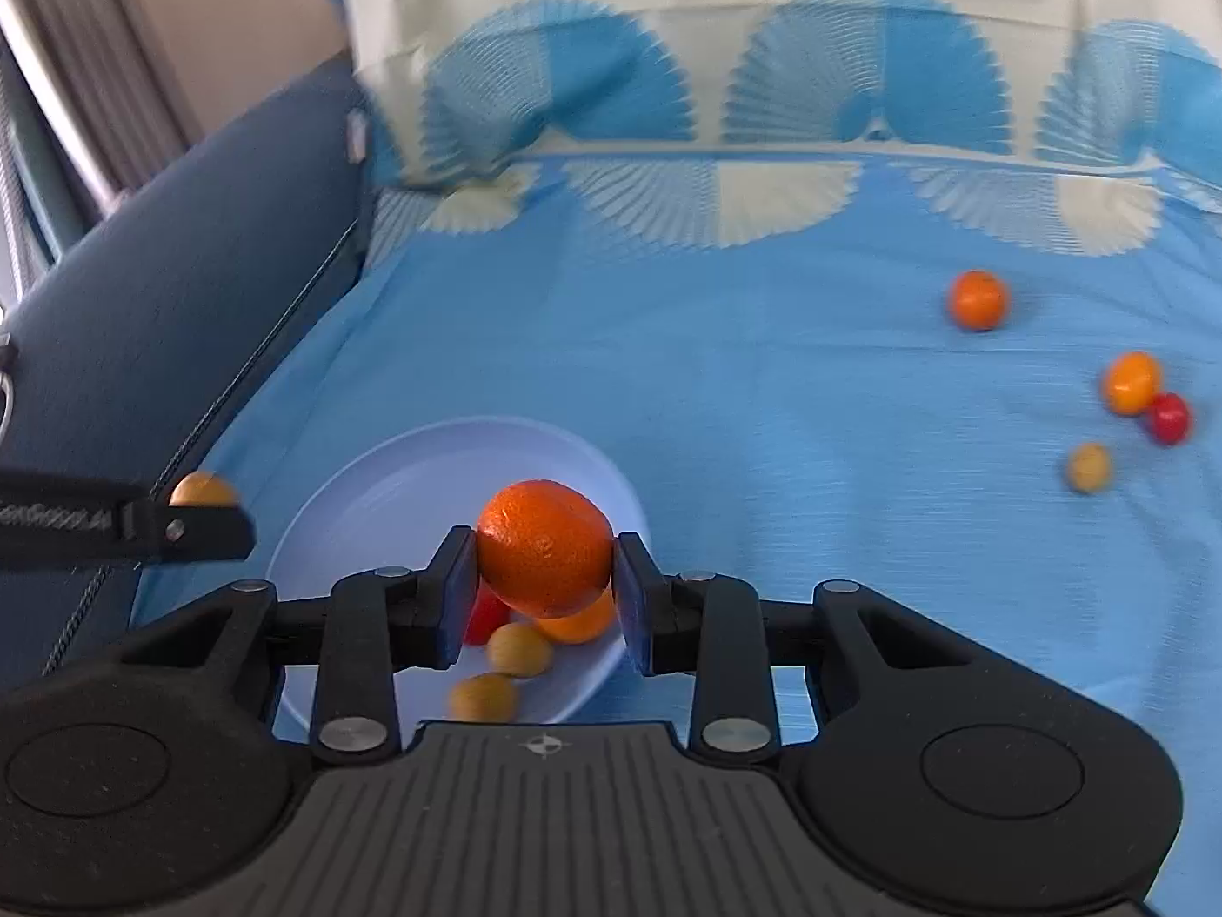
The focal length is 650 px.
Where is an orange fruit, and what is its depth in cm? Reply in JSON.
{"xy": [541, 538], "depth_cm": 12.7}
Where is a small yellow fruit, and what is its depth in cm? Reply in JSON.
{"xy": [517, 652], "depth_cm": 25.6}
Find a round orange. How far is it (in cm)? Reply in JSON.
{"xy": [976, 294], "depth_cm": 32.8}
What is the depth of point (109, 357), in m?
0.347
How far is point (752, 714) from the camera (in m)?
0.061
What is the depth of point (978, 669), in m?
0.061
